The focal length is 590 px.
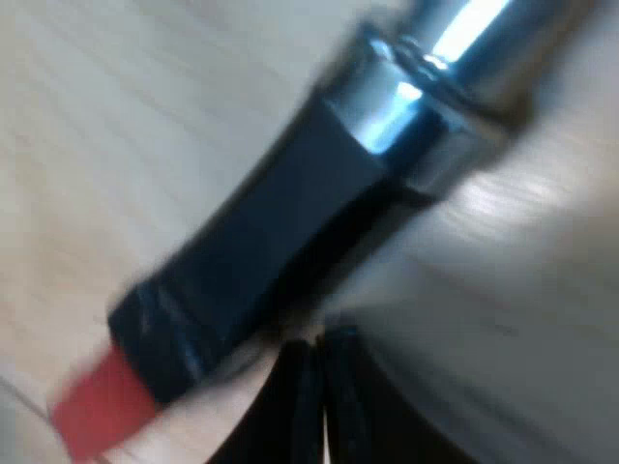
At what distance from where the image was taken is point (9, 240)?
0.625 ft

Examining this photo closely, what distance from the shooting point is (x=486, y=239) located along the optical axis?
95mm

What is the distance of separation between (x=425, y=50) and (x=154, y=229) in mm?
91

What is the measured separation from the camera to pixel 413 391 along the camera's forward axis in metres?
0.112

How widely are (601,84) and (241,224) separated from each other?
56mm

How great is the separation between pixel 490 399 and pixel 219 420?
0.075 metres

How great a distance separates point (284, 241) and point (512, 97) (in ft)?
0.127

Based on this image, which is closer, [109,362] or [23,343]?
[109,362]

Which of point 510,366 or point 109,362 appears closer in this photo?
point 510,366

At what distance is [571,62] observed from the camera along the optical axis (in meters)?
0.082

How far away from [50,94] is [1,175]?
0.042 m

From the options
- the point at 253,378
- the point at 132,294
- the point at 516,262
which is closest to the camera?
the point at 516,262

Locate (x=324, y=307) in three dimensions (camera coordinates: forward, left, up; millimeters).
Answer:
(120, -1, -13)

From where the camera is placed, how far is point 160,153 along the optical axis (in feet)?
0.447

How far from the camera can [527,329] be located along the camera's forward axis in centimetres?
9.5

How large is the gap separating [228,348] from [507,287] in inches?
1.88

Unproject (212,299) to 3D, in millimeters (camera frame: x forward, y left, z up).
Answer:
(101, 18, -10)

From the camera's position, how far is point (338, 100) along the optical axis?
79mm

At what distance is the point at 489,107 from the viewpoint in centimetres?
7.9

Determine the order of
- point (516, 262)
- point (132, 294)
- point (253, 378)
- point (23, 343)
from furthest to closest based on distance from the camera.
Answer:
point (23, 343), point (253, 378), point (132, 294), point (516, 262)

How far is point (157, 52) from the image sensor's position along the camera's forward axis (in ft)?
0.418

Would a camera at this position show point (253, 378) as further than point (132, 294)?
Yes

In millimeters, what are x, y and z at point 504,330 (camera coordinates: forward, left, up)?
(98, -31, -14)
